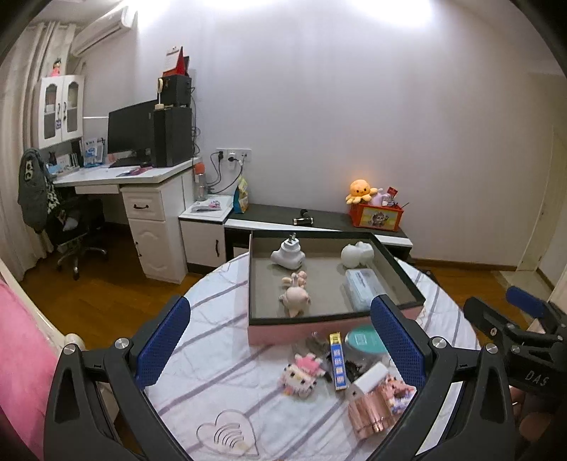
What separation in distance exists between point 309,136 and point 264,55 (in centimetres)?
65.3

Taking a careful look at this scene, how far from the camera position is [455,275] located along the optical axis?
1.54 m

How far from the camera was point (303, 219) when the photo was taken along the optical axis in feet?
4.27

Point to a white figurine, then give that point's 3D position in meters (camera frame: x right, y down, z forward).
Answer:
(356, 254), at (0.160, 0.042, 0.425)

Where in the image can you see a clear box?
[361,288]

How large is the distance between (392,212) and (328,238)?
102.0cm

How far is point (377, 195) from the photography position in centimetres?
127.3

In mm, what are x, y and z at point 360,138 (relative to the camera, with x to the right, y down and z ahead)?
(550, -635, 1288)

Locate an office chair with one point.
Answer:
(71,227)

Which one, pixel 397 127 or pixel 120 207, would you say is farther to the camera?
pixel 120 207

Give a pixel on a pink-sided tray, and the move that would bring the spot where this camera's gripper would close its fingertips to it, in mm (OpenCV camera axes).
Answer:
(283,329), offset (7, 91, 135)

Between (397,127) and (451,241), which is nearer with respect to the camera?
(397,127)

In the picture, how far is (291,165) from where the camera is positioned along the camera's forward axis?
1427 mm

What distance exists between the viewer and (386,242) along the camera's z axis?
1.20 meters

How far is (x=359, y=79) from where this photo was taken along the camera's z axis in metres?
1.09

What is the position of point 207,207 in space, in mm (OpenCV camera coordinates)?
(-443, -160, 1324)

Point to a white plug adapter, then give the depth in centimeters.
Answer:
(288, 254), 42.1 centimeters

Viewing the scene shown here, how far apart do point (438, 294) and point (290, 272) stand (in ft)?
1.11

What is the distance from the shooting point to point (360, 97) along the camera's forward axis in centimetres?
115.5

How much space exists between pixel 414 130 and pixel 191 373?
5.595ft

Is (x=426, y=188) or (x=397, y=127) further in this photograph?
(x=426, y=188)

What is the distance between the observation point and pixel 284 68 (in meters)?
1.12

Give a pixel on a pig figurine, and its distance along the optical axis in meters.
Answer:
(296, 294), 0.321 meters
